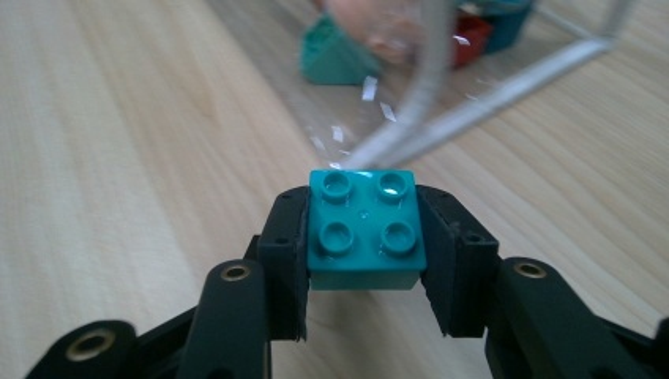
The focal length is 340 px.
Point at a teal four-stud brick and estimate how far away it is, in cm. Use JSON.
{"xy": [365, 251], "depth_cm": 8.8}
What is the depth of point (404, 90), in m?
0.19
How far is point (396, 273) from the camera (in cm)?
8.8
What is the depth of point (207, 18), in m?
0.22
